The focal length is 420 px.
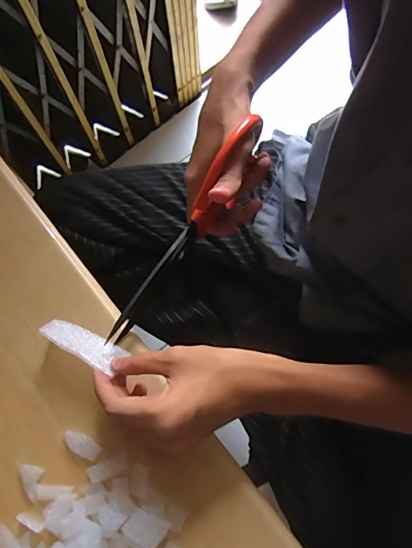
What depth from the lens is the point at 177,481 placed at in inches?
12.82

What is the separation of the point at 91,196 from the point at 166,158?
77.8cm

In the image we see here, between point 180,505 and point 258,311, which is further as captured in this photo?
point 258,311

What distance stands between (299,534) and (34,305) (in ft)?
1.21

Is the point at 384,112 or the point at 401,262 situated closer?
the point at 384,112

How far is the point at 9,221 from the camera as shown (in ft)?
1.34

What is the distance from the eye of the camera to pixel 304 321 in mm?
481

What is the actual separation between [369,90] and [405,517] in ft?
1.47

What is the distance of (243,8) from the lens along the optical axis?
1.43m

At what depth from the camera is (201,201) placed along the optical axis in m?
0.35

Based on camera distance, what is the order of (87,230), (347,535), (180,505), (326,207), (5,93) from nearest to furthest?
(180,505)
(326,207)
(347,535)
(87,230)
(5,93)

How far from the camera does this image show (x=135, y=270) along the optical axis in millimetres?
555

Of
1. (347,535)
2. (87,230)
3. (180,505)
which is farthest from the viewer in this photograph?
(87,230)

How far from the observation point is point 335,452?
1.557 feet

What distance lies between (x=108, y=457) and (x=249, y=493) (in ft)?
0.39

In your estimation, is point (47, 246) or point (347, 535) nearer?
point (47, 246)

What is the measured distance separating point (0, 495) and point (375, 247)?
1.191 ft

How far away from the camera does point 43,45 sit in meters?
0.87

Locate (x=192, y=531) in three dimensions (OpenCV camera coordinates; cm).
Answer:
(-1.1, 20.4, 31.7)

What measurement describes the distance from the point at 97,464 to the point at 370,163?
312 millimetres

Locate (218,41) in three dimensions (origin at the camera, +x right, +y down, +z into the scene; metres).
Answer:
(0.043, -0.763, 1.439)

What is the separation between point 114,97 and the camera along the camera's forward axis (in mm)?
1137

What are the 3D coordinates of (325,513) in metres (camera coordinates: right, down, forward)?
(0.135, 0.273, 0.453)
